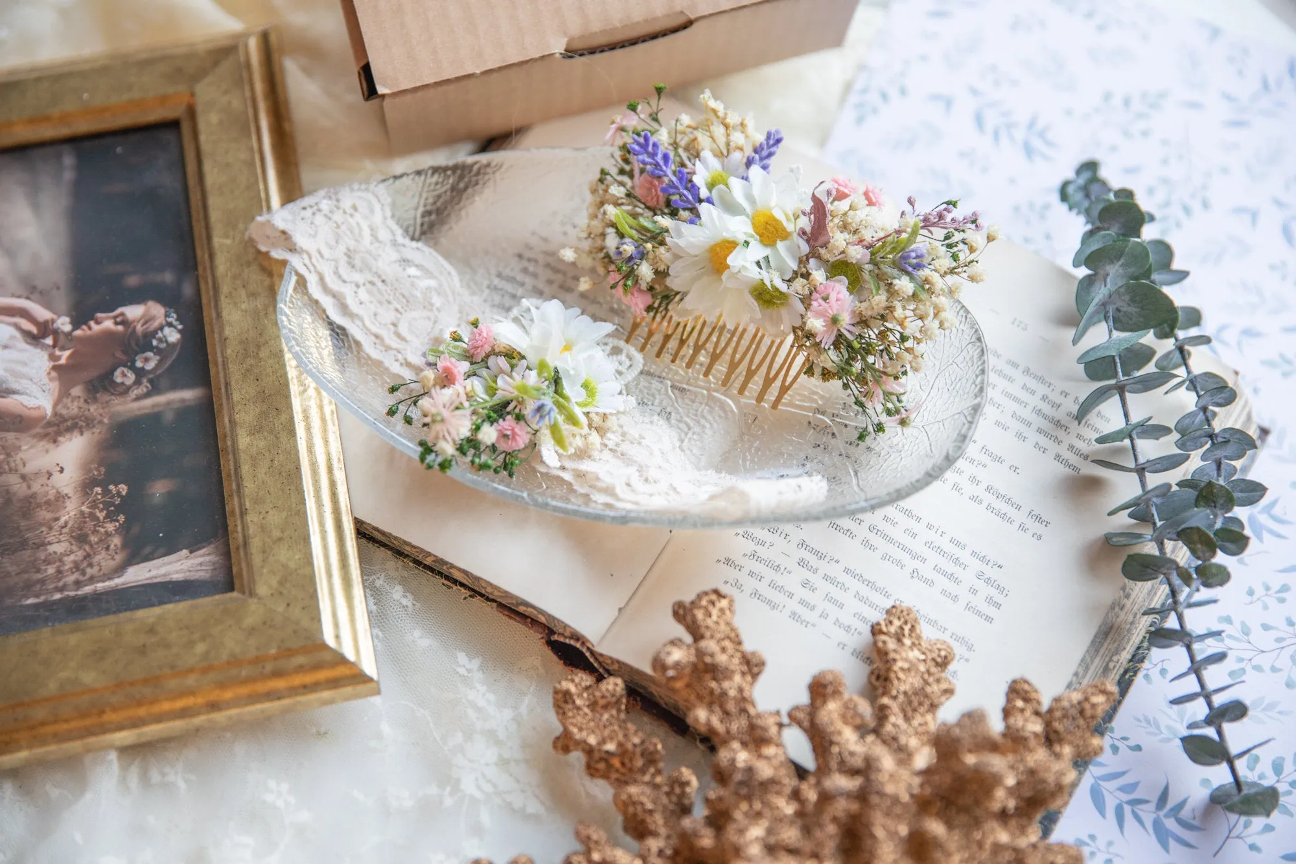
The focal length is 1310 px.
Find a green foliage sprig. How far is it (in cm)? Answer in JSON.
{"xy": [1164, 505], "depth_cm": 36.0}
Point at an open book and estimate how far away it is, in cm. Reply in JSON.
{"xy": [847, 570], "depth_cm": 36.1}
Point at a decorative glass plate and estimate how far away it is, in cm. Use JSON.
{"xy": [704, 418], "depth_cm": 37.8}
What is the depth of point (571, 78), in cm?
40.3
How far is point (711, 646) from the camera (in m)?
0.326
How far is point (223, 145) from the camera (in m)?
0.390
